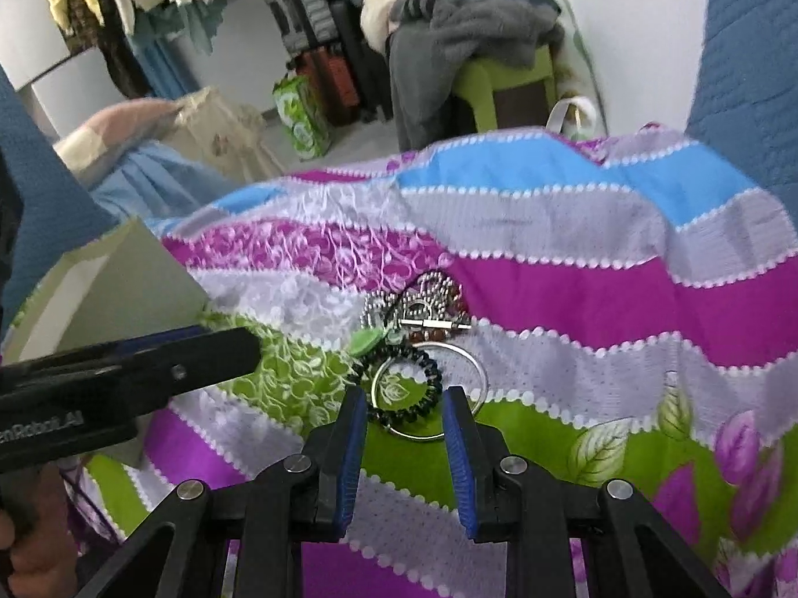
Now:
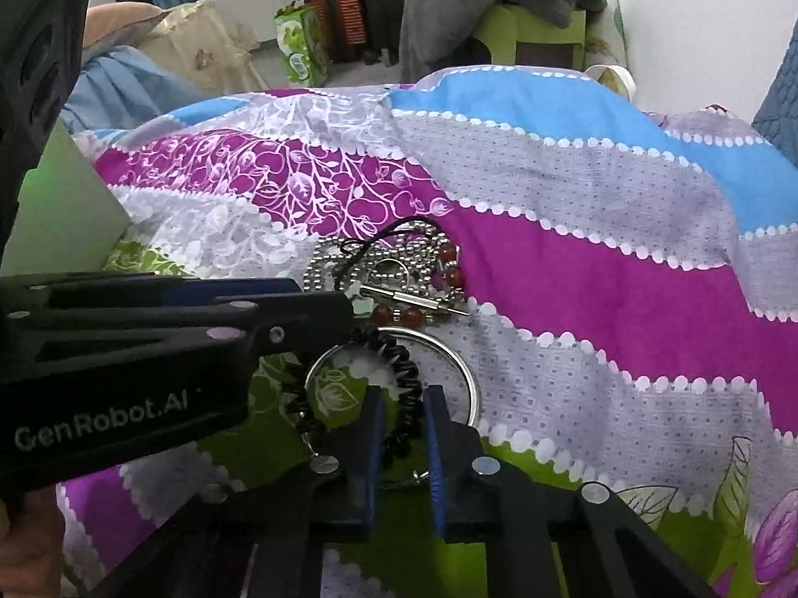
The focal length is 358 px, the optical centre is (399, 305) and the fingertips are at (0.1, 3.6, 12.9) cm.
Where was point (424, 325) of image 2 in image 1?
[445, 339]
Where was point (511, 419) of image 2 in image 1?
[506, 385]
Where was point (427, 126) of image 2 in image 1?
[427, 200]
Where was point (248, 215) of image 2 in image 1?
[312, 284]
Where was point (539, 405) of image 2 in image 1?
[525, 375]
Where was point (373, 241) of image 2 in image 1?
[404, 291]
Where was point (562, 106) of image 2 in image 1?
[523, 165]
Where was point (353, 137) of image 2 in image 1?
[377, 217]
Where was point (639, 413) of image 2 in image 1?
[600, 373]
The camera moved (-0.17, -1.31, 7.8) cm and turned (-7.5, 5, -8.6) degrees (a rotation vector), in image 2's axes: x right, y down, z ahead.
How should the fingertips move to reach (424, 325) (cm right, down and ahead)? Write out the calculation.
Match in image 1: (445, 339)
Lens distortion: small
With the camera's turn undone = (445, 339) rotated by (7.5, -5, 8.6) degrees = (411, 296)
Shift in y = 296 − 325 = -29 px
Pixels from centre = 296 − 305 = -9 px
Depth = (focal length × move down − pixels from centre × move ahead) / shift = (358 × (-1.31) − (-9) × 7.8) / (-29) = (-468.98 − (-70.2)) / (-29) = -398.78 / (-29) = 13.8 cm
Right of the camera = (x − centre x) × depth / focal length = (424 − 399) × 13.8 / 358 = 1.0 cm
Down from the camera = (y − centre y) × depth / focal length = (325 − 305) × 13.8 / 358 = 0.8 cm
Offset = (right, down, depth) − fingertips = (1.0, 0.8, 13.8) − (0.1, 3.6, 12.9) = (0.9, -2.8, 0.9) cm
Is that point where the fingertips would close? no
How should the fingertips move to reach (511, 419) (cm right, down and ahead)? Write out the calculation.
Match in image 1: (506, 385)
Lens distortion: small
With the camera's turn undone = (506, 385) rotated by (7.5, -5, 8.6) degrees = (462, 348)
Shift in y = 348 − 419 = -71 px
Pixels from centre = 348 − 305 = 43 px
Depth = (focal length × move down − pixels from centre × move ahead) / shift = (358 × (-1.31) − 43 × 7.8) / (-71) = (-468.98 − 335.4) / (-71) = -804.38 / (-71) = 11.3 cm
Right of the camera ≈ 3.8 cm
Down from the camera ≈ 3.9 cm
Offset = (right, down, depth) − fingertips = (3.8, 3.9, 11.3) − (0.1, 3.6, 12.9) = (3.7, 0.3, -1.6) cm
Is that point where the fingertips would close? maybe
